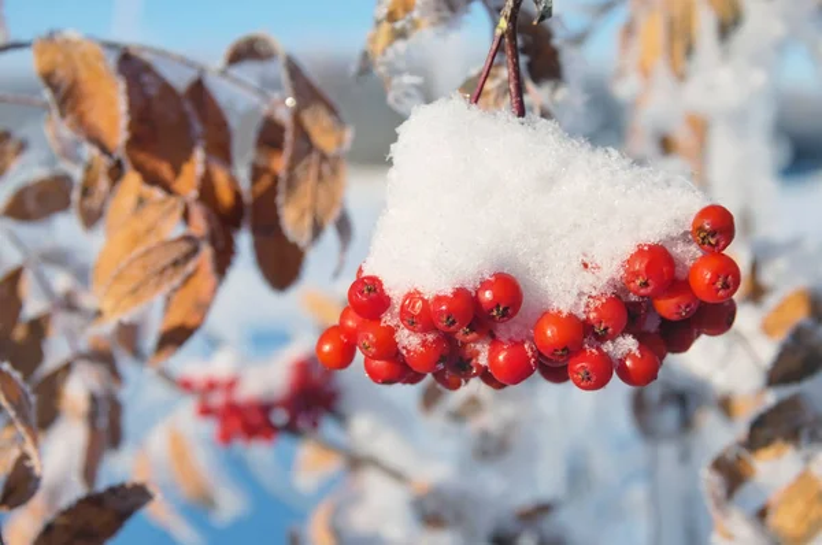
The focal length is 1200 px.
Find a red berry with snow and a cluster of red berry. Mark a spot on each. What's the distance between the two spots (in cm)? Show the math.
Red berry with snow: pixel (648, 270), depth: about 21.7 cm
Cluster of red berry: pixel (555, 333), depth: about 21.6 cm
Offset in the image plane: about 2.1 cm
Depth offset = 21.7 - 21.6 = 0.1 cm
Total distance = sqrt(offset in the image plane^2 + depth offset^2) = sqrt(2.1^2 + 0.1^2) = 2.1 cm
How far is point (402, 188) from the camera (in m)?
0.23
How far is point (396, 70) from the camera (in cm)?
29.0
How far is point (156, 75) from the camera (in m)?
0.29
